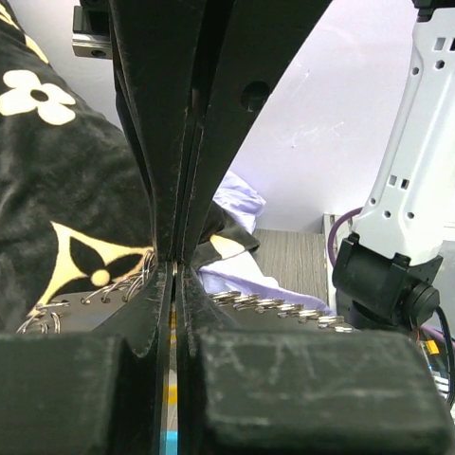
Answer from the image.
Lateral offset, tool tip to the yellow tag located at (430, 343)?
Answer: 11.7 inches right
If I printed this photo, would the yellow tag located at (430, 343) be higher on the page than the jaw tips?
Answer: no
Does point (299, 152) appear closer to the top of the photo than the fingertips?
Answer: yes
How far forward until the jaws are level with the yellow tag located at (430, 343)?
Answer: about 3.5 inches
